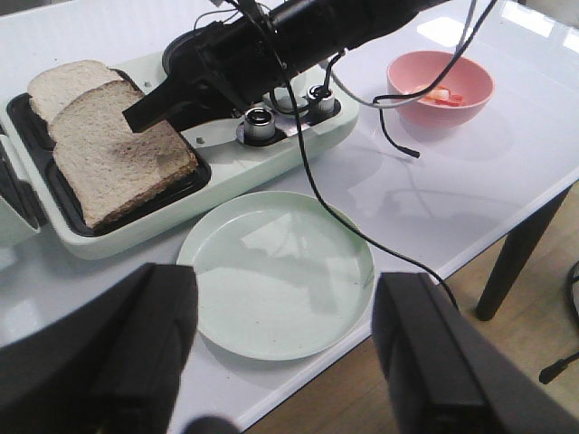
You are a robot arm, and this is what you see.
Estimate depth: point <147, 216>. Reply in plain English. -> The camera depth at point <147, 216> is 39.9 centimetres.
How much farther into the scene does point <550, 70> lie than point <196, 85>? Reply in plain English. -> The additional distance from the camera to point <550, 70>, beyond point <196, 85>, is 33.6 centimetres.
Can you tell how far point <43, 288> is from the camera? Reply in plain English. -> From the viewpoint of this photo, point <43, 288> is 41.5 centimetres away.
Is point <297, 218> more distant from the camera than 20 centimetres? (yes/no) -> Yes.
